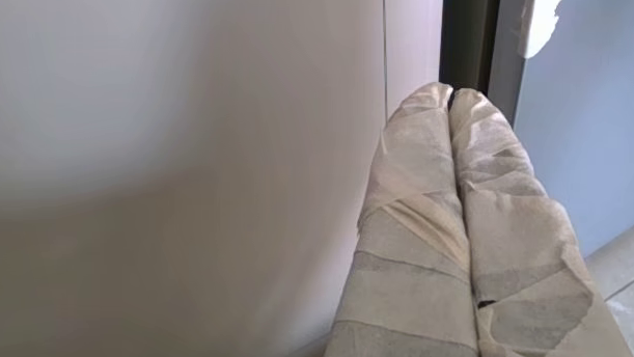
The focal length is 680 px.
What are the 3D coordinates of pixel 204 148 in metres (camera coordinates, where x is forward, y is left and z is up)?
(0.643, 0.102, 0.029)

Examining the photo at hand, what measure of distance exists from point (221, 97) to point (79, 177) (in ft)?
0.44

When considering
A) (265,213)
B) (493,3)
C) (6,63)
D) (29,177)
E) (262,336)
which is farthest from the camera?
(262,336)

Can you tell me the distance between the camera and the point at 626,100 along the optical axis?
2.689 ft

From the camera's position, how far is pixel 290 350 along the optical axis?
3.316ft

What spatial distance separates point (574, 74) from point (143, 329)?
544 millimetres

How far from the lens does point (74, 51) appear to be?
50.7 cm

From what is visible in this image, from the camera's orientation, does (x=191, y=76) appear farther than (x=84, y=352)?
No

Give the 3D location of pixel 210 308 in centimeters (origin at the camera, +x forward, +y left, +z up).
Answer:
(82.9, 12.4, -14.9)

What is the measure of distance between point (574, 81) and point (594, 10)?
0.09 meters

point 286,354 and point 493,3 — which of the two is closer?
point 493,3

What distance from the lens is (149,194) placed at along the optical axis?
25.53 inches

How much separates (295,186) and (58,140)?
265 mm

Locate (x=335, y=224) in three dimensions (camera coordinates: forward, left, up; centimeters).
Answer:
(84.2, -2.1, -5.3)

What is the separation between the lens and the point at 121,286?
2.373ft

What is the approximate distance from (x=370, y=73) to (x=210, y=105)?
169 millimetres

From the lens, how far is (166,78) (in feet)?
1.85

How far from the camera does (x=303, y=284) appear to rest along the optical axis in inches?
35.59

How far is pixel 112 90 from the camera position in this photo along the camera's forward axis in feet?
1.80

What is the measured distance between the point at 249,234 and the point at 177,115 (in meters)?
0.21

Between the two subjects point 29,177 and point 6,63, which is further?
point 29,177

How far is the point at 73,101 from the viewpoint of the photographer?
0.54m

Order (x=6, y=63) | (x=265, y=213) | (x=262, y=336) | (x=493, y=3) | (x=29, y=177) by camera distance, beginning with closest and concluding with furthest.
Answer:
(x=6, y=63)
(x=29, y=177)
(x=493, y=3)
(x=265, y=213)
(x=262, y=336)
